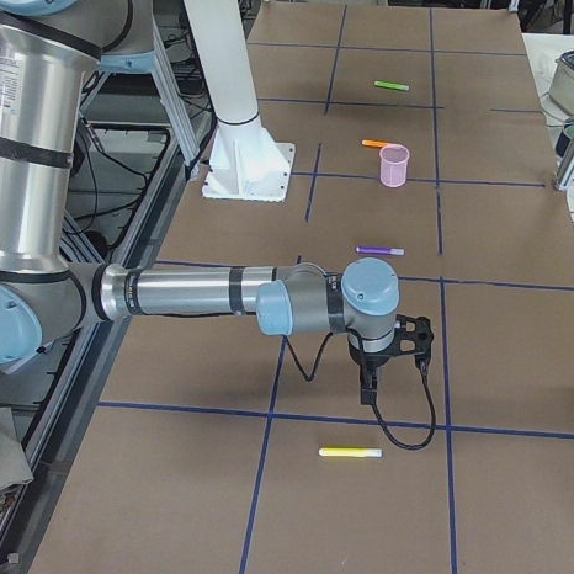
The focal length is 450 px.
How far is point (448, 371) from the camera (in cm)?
108.7
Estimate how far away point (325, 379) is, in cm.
107.3
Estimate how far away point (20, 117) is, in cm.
53.8
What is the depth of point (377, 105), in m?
1.712
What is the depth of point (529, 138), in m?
1.594
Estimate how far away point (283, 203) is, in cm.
140.3
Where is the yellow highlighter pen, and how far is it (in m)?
(360, 452), 0.973 m
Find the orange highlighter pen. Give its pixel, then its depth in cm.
(365, 142), 157.2 cm
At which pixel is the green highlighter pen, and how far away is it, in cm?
(383, 84), 177.7 cm
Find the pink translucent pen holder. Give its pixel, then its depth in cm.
(393, 163), 139.5 cm
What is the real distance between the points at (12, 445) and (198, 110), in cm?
139.1
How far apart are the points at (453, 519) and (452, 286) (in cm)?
57.1
